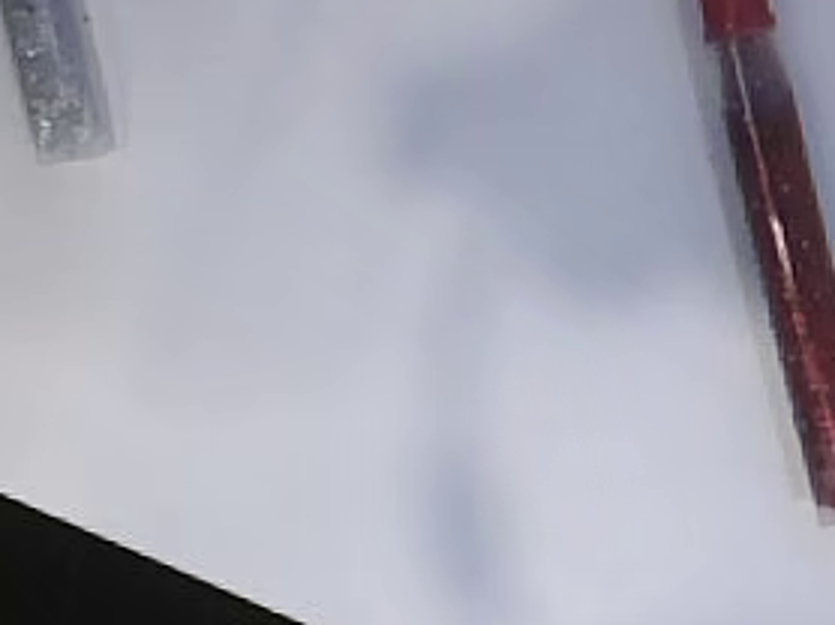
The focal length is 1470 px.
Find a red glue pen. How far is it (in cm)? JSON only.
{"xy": [785, 205], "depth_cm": 28.6}
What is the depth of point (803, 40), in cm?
29.2
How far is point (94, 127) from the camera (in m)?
0.310
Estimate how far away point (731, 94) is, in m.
0.287
